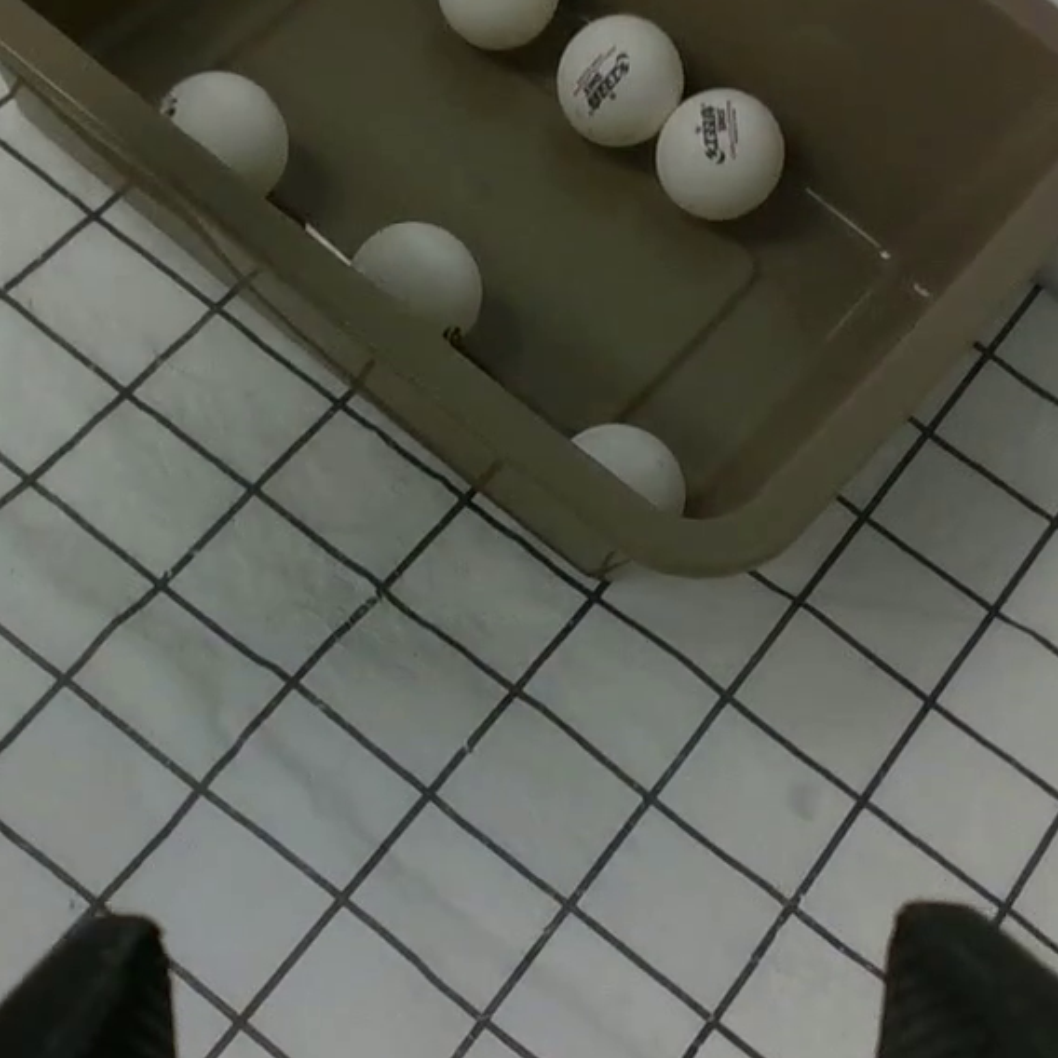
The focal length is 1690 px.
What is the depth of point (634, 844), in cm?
47.1
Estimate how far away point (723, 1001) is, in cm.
45.8
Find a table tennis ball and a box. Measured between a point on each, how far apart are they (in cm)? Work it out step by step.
Table tennis ball: pixel (716, 149), depth ≈ 52.9 cm
Box: pixel (759, 336), depth ≈ 53.9 cm
Gap across the image ≈ 5.9 cm
Depth gap = 53.9 - 52.9 = 1.0 cm
Straight-line distance = sqrt(gap across the image^2 + depth gap^2) = sqrt(5.9^2 + 1.0^2) = 6.0 cm
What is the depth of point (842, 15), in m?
0.525
